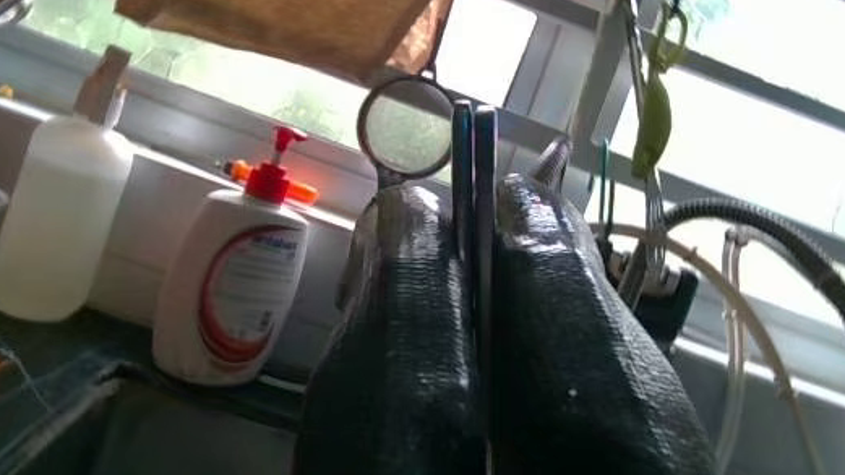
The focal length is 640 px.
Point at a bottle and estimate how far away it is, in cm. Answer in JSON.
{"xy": [235, 269], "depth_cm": 45.0}
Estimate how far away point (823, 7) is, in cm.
59.0
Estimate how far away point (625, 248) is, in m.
0.506
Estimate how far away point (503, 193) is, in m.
0.089
